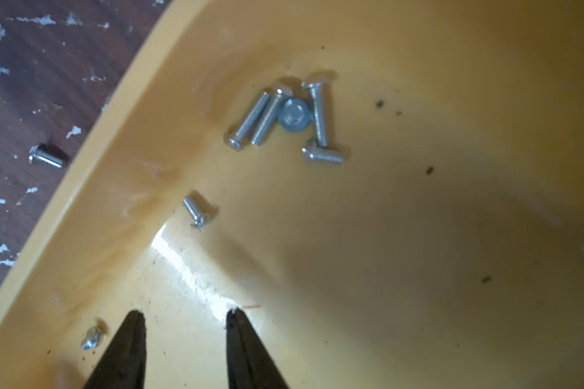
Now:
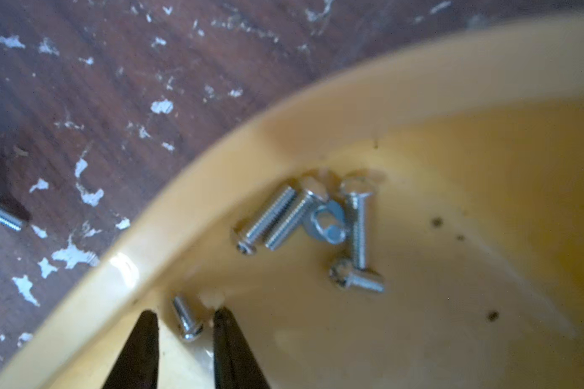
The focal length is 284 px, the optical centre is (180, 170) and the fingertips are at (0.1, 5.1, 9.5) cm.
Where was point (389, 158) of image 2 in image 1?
[335, 56]
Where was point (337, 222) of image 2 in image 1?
[303, 113]
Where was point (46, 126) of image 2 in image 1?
[76, 83]
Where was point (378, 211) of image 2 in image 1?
[333, 102]
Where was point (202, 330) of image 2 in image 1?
[207, 220]
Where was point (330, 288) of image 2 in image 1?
[303, 168]
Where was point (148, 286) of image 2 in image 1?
[162, 191]
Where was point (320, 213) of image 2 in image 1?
[289, 108]
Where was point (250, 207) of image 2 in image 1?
[237, 116]
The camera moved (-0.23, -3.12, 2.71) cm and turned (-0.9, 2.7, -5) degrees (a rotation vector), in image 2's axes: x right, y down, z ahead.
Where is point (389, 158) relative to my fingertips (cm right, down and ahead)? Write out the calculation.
Same point in image 1: (335, 56)
Lens distortion: small, but non-square pixels can throw off triangulation
Depth by eye ≈ 7.9 cm
Right of the camera = (x - centre x) × depth / focal length = (389 - 180) × 7.9 / 284 = 5.8 cm
Down from the camera = (y - centre y) × depth / focal length = (158 - 170) × 7.9 / 284 = -0.3 cm
From the fingertips = (right, down, depth) - fingertips = (5.8, -0.3, 7.9) - (0.1, 5.1, 9.5) = (5.7, -5.4, -1.6) cm
Between the fingers? no
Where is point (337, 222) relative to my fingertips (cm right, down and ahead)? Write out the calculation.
Same point in image 1: (303, 113)
Lens distortion: small, but non-square pixels can throw off triangulation
Depth by eye ≈ 8.1 cm
Right of the camera = (x - centre x) × depth / focal length = (337 - 180) × 8.1 / 284 = 4.5 cm
Down from the camera = (y - centre y) × depth / focal length = (222 - 170) × 8.1 / 284 = 1.5 cm
From the fingertips = (right, down, depth) - fingertips = (4.5, 1.5, 8.1) - (0.1, 5.1, 9.5) = (4.4, -3.6, -1.4) cm
Between the fingers? no
